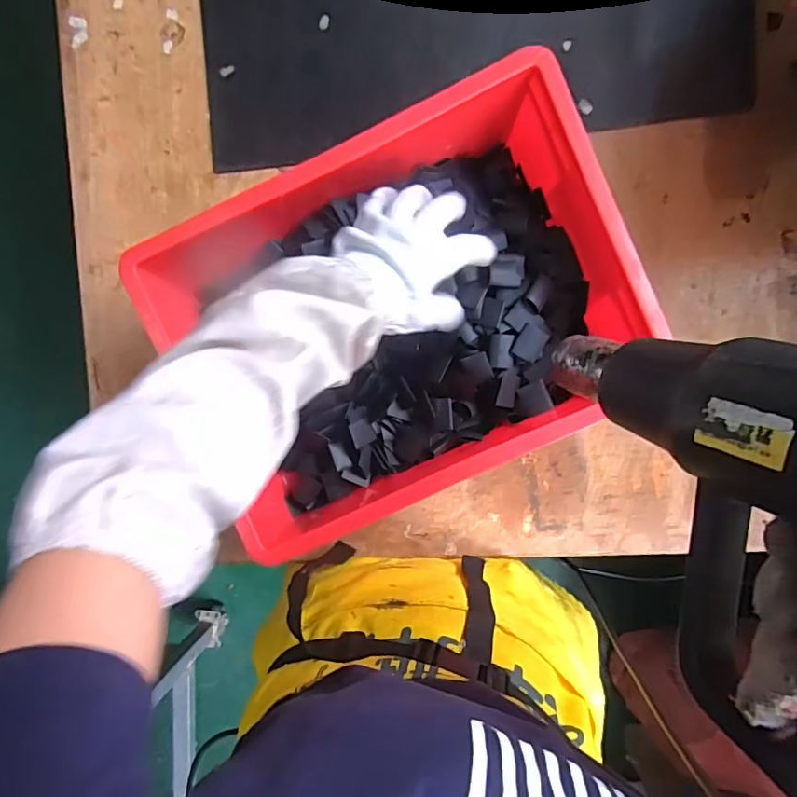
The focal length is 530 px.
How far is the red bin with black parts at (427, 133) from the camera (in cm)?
51.0
